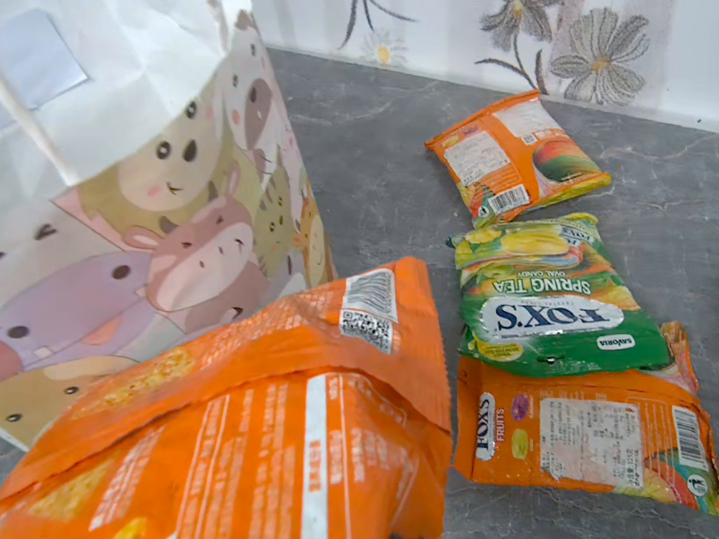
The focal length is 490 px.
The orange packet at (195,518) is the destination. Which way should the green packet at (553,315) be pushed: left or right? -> Left
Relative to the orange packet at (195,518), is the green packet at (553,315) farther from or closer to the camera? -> Farther
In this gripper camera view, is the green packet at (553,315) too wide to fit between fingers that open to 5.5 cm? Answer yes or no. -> Yes
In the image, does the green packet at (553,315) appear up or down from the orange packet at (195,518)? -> Up
